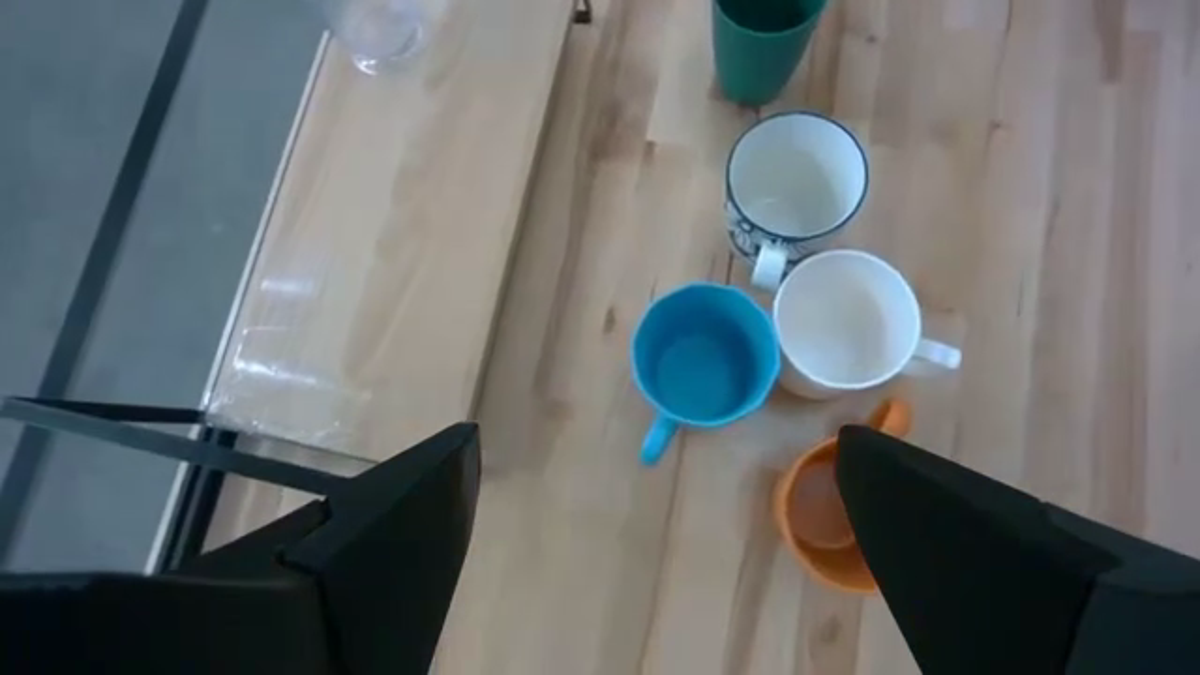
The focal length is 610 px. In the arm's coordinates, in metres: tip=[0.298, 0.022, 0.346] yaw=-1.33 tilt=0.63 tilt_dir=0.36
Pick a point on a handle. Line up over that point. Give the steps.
Handle: pixel (657, 441)
Where the gripper would land: (664, 499)
Error right in the picture ~ -0.004 m
Error up in the picture ~ 0.032 m
Picture right, in the arm's axes = (cos(yaw), sin(yaw)) = (cos(-1.33), sin(-1.33)) = (0.238, -0.971)
Picture up, in the arm's axes = (-sin(yaw), cos(yaw)) = (0.971, 0.238)
Move = error right * picture right + error up * picture up = -0.004 * (0.238, -0.971) + 0.032 * (0.971, 0.238) = (0.030, 0.011) m
Goal = tip + move = (0.298, 0.022) + (0.030, 0.011) = (0.328, 0.033) m
Length of the move = sqrt(0.030**2 + 0.011**2) = 0.032 m
Lined up before moving (within 0.02 m)? 0.032 >= 0.02, so no
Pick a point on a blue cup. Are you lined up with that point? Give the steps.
Blue cup: pixel (705, 347)
Where the gripper would land: (664, 499)
Error right in the picture ~ 0.034 m
Error up in the picture ~ 0.108 m
Picture right, in the arm's axes = (cos(yaw), sin(yaw)) = (cos(-1.33), sin(-1.33)) = (0.238, -0.971)
Picture up, in the arm's axes = (-sin(yaw), cos(yaw)) = (0.971, 0.238)
Move = error right * picture right + error up * picture up = 0.034 * (0.238, -0.971) + 0.108 * (0.971, 0.238) = (0.113, -0.007) m
Goal = tip + move = (0.298, 0.022) + (0.113, -0.007) = (0.411, 0.015) m
Length of the move = sqrt(0.113**2 + (-0.007)**2) = 0.113 m
Lined up (within 0.02 m)? 0.113 >= 0.02, so no
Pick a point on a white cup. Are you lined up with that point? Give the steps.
White cup: pixel (848, 310)
Where the gripper would land: (664, 499)
Error right in the picture ~ 0.118 m
Error up in the picture ~ 0.111 m
Picture right, in the arm's axes = (cos(yaw), sin(yaw)) = (cos(-1.33), sin(-1.33)) = (0.238, -0.971)
Picture up, in the arm's axes = (-sin(yaw), cos(yaw)) = (0.971, 0.238)
Move = error right * picture right + error up * picture up = 0.118 * (0.238, -0.971) + 0.111 * (0.971, 0.238) = (0.136, -0.088) m
Goal = tip + move = (0.298, 0.022) + (0.136, -0.088) = (0.434, -0.066) m
Length of the move = sqrt(0.136**2 + (-0.088)**2) = 0.162 m
Lined up (within 0.02 m)? 0.162 >= 0.02, so no
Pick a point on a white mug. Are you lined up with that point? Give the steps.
White mug: pixel (797, 156)
Where the gripper would land: (664, 499)
Error right in the picture ~ 0.093 m
Error up in the picture ~ 0.210 m
Picture right, in the arm's axes = (cos(yaw), sin(yaw)) = (cos(-1.33), sin(-1.33)) = (0.238, -0.971)
Picture up, in the arm's axes = (-sin(yaw), cos(yaw)) = (0.971, 0.238)
Move = error right * picture right + error up * picture up = 0.093 * (0.238, -0.971) + 0.210 * (0.971, 0.238) = (0.226, -0.040) m
Goal = tip + move = (0.298, 0.022) + (0.226, -0.040) = (0.524, -0.018) m
Length of the move = sqrt(0.226**2 + (-0.040)**2) = 0.230 m
Lined up (within 0.02 m)? 0.230 >= 0.02, so no
